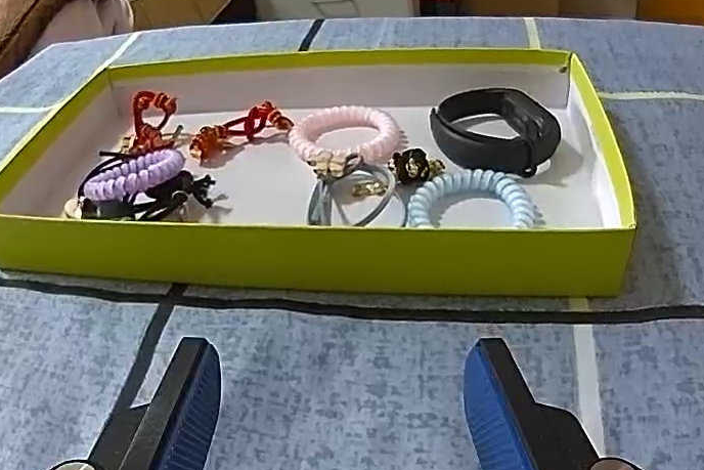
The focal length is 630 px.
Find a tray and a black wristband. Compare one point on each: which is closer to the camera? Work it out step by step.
Tray: at (253, 237), depth ≈ 22.2 cm
Black wristband: at (537, 131), depth ≈ 28.7 cm
Depths: 22.2 < 28.7
Closer to the camera: tray
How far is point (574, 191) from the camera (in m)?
0.27
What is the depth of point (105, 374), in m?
0.21
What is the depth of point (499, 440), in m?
0.09
